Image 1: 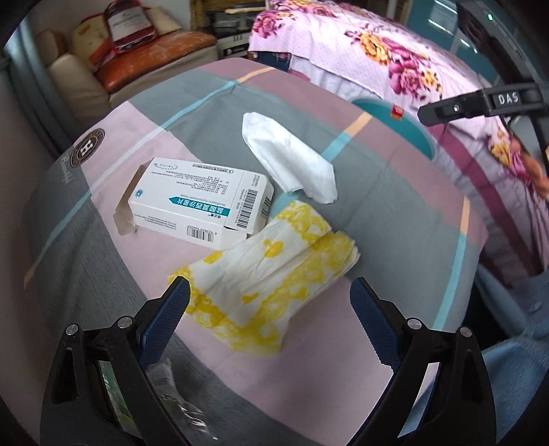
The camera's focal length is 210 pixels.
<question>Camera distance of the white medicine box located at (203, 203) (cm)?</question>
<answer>Somewhere near 17.6 cm.</answer>
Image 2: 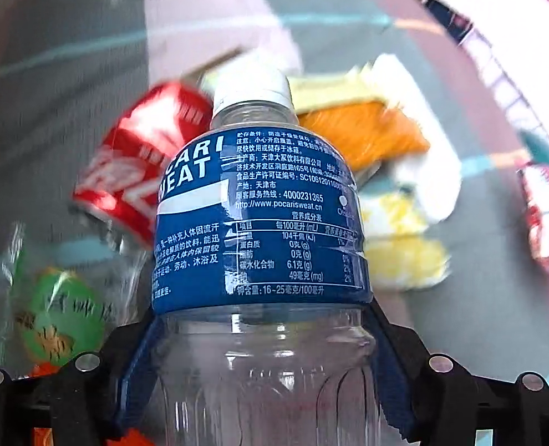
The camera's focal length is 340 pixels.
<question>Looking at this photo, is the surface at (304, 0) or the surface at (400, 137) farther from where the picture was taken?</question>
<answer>The farther one is the surface at (304, 0).</answer>
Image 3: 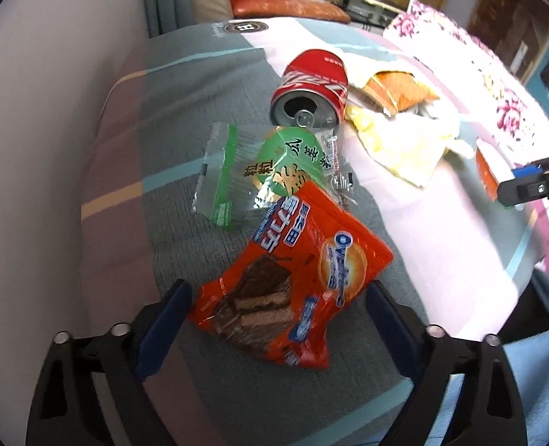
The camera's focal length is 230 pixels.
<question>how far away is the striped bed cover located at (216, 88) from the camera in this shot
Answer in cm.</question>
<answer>It's roughly 21.2 cm from the lens.</answer>
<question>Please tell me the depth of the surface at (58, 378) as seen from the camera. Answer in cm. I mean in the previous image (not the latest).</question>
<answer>6.4 cm.</answer>
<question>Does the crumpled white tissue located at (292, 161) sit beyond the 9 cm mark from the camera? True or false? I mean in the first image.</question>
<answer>True</answer>
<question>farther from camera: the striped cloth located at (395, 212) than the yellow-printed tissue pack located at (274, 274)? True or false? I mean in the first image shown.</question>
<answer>True</answer>
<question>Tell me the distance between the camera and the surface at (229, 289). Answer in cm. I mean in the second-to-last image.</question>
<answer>Close to 8.0 cm.</answer>
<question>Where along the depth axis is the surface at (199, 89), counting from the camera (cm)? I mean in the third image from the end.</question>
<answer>Looks like 29.4 cm.</answer>
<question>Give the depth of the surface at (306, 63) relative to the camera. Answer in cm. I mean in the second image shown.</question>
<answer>Estimated at 28.3 cm.</answer>
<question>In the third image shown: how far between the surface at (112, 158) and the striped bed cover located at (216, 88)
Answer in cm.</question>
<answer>About 12.7 cm.</answer>
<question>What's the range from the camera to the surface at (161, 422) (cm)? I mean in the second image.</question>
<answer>About 15.3 cm.</answer>
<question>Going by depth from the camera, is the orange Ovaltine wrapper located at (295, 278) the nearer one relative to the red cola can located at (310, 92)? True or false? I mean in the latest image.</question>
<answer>True</answer>
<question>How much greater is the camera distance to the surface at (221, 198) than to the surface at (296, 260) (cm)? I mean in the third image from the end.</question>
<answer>The surface at (221, 198) sits 2.6 cm further back.</answer>
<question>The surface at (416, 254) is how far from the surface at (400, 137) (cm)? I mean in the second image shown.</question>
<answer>About 7.7 cm, straight-line.</answer>
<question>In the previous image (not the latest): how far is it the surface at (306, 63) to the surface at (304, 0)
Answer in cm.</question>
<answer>Best guess: 12.7 cm.</answer>
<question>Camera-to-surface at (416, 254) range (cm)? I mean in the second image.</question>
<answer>19.3 cm.</answer>
